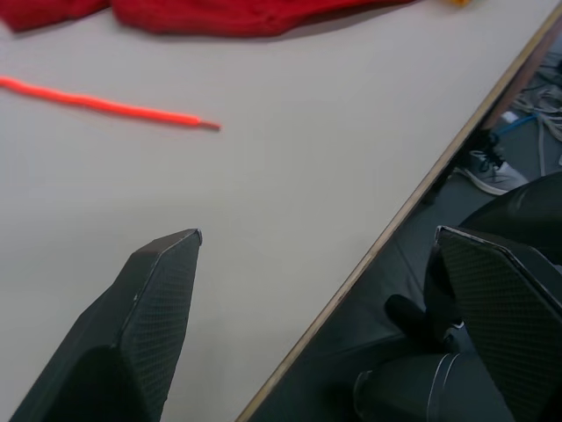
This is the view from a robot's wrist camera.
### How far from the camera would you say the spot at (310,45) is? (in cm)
Around 23.3 centimetres

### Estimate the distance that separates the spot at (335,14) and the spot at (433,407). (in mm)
Around 346 millimetres

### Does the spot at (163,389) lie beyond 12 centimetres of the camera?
No

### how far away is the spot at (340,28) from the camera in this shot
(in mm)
Around 243 millimetres

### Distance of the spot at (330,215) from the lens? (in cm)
Around 15.7 centimetres

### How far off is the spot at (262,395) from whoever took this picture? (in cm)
Around 11.7 centimetres

